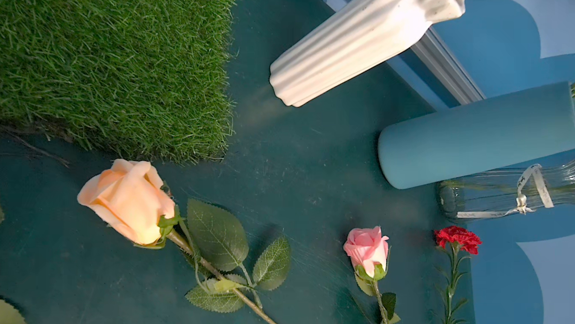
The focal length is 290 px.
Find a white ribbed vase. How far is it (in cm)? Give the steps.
Position in the image: (388, 16)
Edge pixels: (349, 2), (385, 60)
Span in pixels = √((385 - 349)² + (60 - 2)²) = 68 px
Real span ≈ 5.4 cm
Distance = focal length · real span / span in pixels = 290 · 5.4 / 68 = 23.0 cm
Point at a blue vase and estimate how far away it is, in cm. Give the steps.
Position in the image: (520, 126)
Edge pixels: (472, 103), (487, 169)
Span in pixels = √((487 - 472)² + (169 - 103)²) = 68 px
Real span ≈ 8.0 cm
Distance = focal length · real span / span in pixels = 290 · 8.0 / 68 = 34.1 cm
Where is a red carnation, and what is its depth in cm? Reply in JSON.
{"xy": [454, 233], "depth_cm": 49.2}
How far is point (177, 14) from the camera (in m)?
0.245
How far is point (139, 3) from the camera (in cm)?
22.5
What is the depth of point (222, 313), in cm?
24.3
